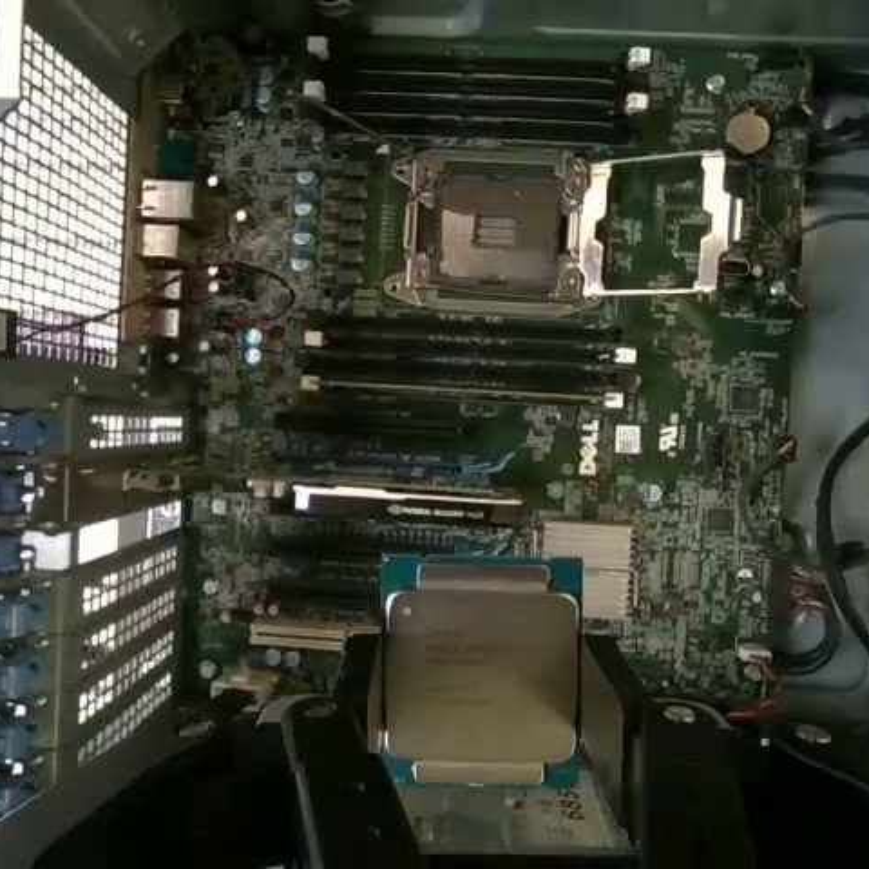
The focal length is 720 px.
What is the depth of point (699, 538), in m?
0.34
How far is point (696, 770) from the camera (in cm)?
9.5
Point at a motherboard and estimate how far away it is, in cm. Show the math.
Location: (487, 276)
Endpoints: (172, 362), (787, 378)
Span in pixels = sqrt((787 - 172)^2 + (378 - 362)^2) = 615 px
True span ≈ 29.4 cm
Distance = focal length * true span / span in pixels = 720 * 29.4 / 615 = 34.4 cm
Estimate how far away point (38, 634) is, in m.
0.24
